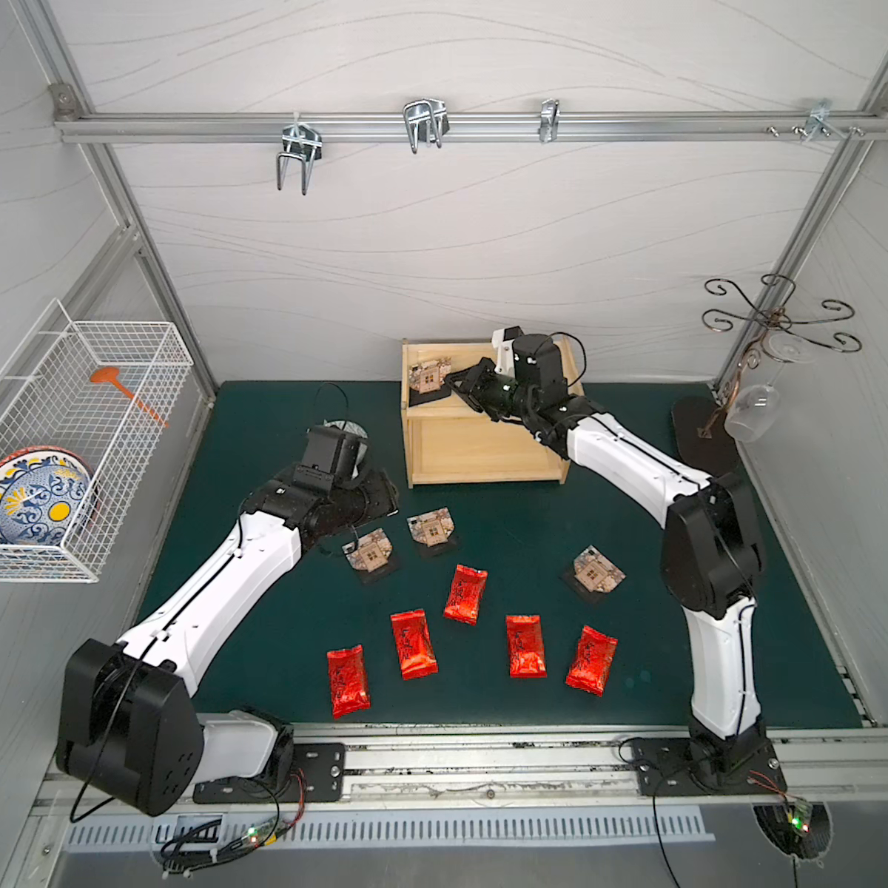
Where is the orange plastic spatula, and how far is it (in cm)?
(104, 374), 79.9 cm
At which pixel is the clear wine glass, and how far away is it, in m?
(752, 401), 0.918 m
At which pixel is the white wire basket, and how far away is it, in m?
(95, 402), 0.774 m
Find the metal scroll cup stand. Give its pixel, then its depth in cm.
(718, 320), 87.7 cm
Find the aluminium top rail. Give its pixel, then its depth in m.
(101, 130), 0.805 m
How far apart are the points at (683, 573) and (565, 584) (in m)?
0.414
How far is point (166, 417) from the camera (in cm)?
75.1
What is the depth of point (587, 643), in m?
0.843
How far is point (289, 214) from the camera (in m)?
0.952
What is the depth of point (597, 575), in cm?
94.2
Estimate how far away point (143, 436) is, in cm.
69.5
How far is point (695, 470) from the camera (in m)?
0.593
